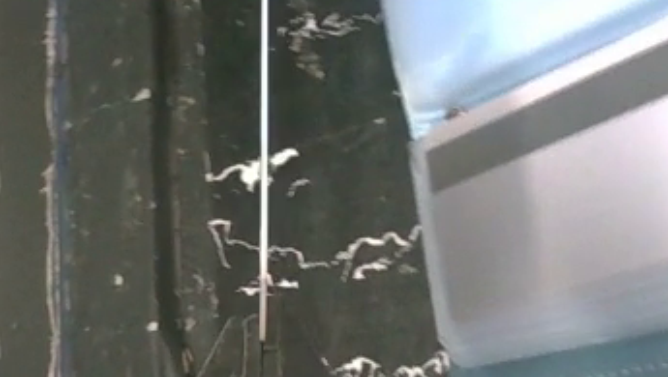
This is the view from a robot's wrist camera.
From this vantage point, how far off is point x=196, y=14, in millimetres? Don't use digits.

Three hundred twenty-eight millimetres.

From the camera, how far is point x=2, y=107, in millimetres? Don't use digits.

Four hundred seventeen millimetres.

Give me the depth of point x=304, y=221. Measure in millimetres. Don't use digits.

Two hundred seventy-seven millimetres.

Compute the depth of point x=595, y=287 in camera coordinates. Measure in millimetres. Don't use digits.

One hundred ninety-five millimetres.

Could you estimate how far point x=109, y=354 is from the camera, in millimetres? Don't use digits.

Three hundred forty millimetres.

